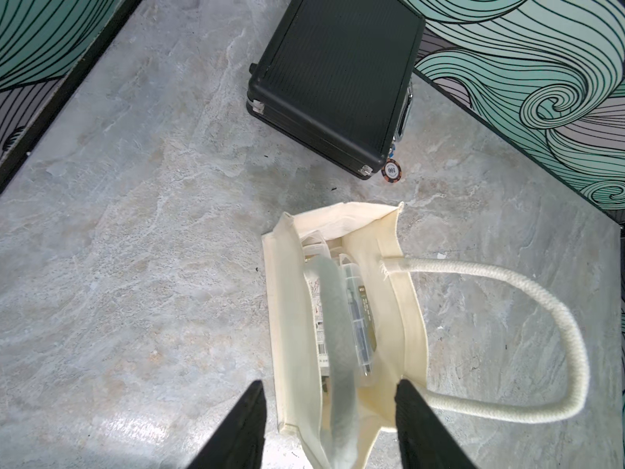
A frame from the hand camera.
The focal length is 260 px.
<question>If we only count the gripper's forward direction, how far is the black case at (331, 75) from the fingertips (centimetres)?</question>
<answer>37.7 centimetres</answer>
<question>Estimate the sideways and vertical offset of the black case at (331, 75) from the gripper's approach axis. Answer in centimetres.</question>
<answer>0.2 centimetres right / 11.4 centimetres up</answer>
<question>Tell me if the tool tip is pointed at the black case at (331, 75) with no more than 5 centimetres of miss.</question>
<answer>no</answer>
